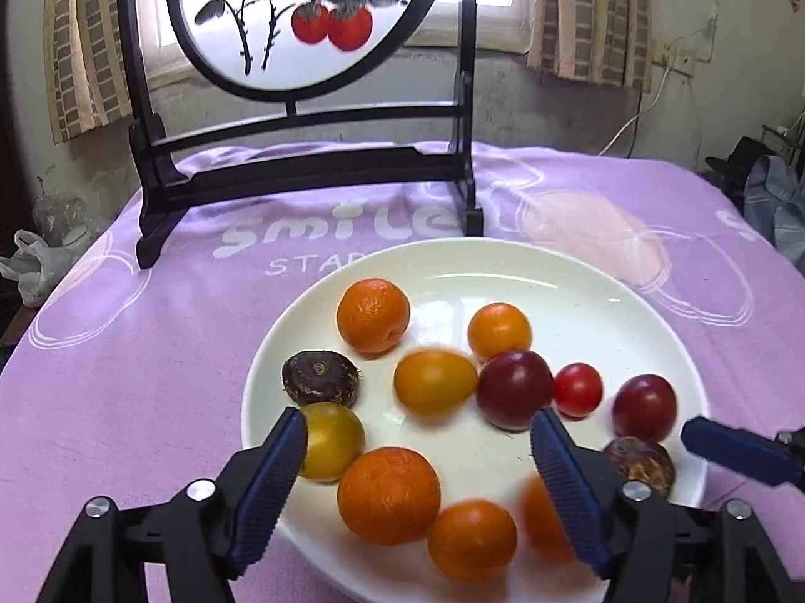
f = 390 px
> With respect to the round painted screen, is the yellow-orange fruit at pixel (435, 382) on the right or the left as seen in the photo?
Right.
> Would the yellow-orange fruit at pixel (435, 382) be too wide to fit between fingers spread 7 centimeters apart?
No.
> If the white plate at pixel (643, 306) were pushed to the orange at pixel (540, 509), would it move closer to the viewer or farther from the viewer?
Closer.
